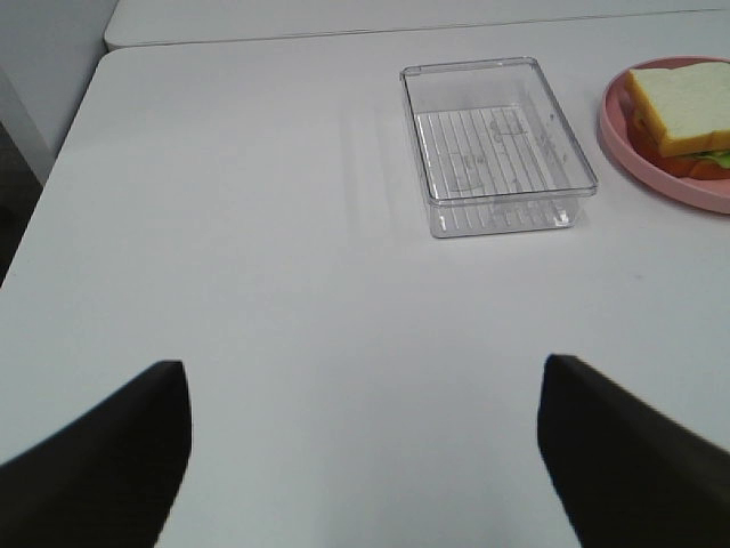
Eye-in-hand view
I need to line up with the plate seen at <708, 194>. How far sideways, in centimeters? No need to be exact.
right: 29 cm
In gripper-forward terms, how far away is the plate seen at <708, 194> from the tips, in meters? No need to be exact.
approximately 0.34 m
